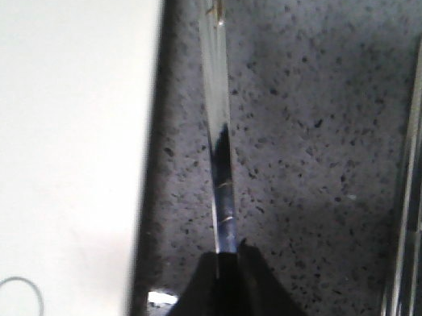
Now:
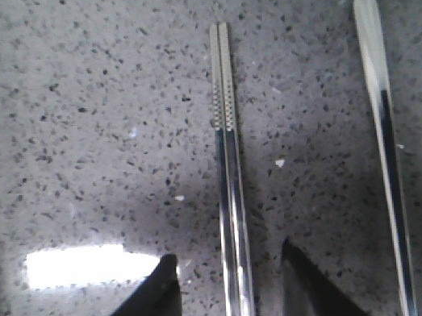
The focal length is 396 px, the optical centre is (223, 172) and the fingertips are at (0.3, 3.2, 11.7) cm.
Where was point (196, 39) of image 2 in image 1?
[403, 44]
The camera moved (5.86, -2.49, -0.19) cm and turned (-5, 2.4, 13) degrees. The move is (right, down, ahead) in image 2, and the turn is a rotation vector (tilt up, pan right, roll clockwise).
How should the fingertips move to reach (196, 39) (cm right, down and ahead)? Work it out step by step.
In image 1: (403, 44)
Lens distortion: small
With the camera's turn undone = (403, 44) rotated by (5, -2.4, -13) degrees = (352, -29)
Shift in x = 352 - 196 = 156 px
Pixels from centre = 352 - 223 = 129 px
Depth = (focal length · move right - pixels from centre · move ahead) / shift = (396 · 5.86 - 129 · (-0.19)) / 156 = (2320.56 - (-24.51)) / 156 = 2345.07 / 156 = 15.0 cm
Right of the camera = (x - centre x) · depth / focal length = (196 - 223) · 15.0 / 396 = -1.0 cm
Down from the camera = (y - centre y) · depth / focal length = (39 - 172) · 15.0 / 396 = -5.0 cm
From the fingertips = (right, down, depth) - fingertips = (-1.0, -5.0, 15.0) - (0.3, 3.2, 11.7) = (-1.3, -8.2, 3.3) cm
Would the fingertips close on that exact spot? no
